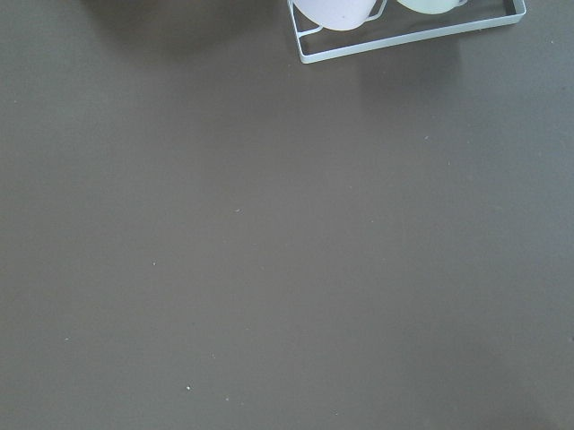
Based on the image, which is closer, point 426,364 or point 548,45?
point 426,364

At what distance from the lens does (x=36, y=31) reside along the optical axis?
0.439m

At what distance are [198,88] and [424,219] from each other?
0.260m

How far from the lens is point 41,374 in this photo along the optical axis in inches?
15.44

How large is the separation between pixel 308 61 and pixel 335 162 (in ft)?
0.352

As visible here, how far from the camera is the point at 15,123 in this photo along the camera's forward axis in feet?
1.397

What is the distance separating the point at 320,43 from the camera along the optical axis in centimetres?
42.6

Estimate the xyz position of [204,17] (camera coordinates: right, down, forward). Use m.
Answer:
(-0.086, -0.209, 0.435)

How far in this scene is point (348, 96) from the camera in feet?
1.374

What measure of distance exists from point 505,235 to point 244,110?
0.280m

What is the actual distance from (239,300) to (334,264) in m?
0.097

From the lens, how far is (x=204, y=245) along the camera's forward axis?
1.324 feet

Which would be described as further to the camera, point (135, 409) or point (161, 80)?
point (161, 80)

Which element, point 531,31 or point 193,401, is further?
point 531,31

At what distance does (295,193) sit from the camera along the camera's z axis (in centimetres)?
40.7

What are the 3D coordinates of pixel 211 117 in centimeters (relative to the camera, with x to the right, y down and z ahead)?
(-7.7, -10.1, 42.0)

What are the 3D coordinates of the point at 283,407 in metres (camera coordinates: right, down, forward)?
(-0.003, 0.174, 0.382)

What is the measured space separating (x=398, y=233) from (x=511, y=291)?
0.117 metres

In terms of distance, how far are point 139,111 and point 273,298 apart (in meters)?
0.232

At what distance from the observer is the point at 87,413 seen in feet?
1.268

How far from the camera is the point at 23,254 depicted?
0.408 meters
